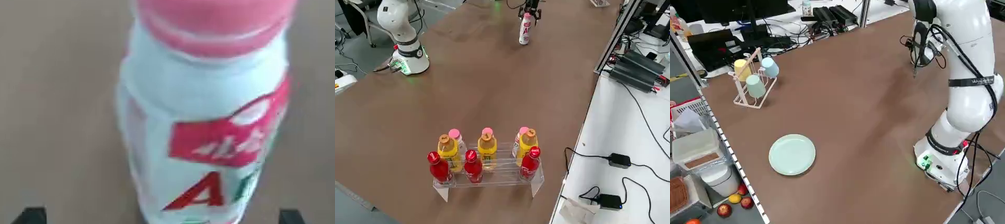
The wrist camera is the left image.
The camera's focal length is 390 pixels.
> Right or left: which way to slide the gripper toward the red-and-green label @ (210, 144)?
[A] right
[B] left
A
